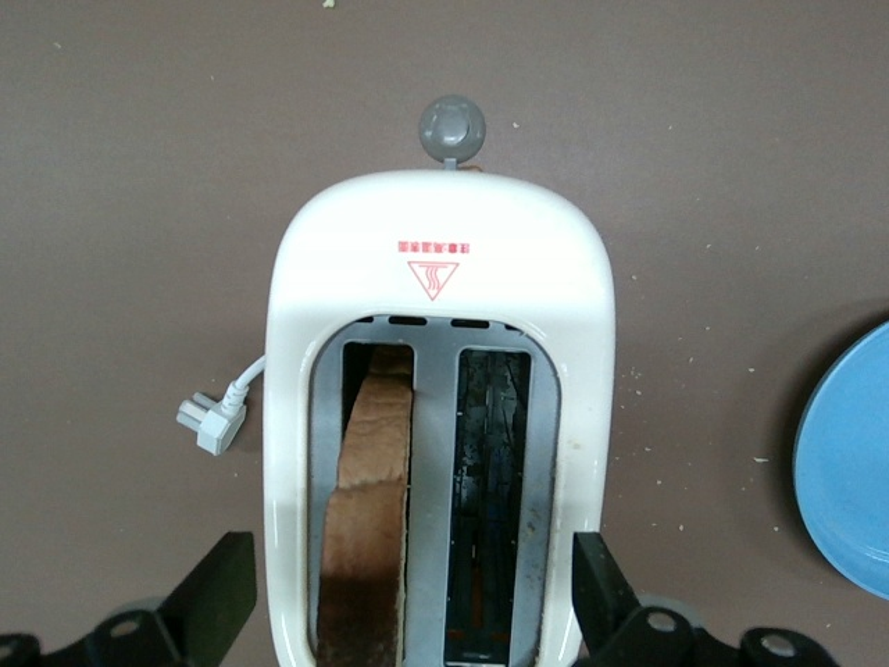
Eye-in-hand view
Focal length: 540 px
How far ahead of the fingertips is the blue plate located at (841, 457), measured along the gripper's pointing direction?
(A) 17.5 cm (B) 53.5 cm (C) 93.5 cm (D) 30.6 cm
A
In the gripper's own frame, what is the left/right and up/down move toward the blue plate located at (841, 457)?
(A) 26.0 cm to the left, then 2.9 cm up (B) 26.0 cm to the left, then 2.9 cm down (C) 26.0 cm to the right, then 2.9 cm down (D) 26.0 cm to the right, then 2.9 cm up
C
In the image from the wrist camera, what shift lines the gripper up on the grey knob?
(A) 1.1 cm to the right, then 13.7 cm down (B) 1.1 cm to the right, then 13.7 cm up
B
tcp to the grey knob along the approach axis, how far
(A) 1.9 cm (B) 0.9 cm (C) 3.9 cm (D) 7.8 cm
C
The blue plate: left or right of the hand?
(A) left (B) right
B
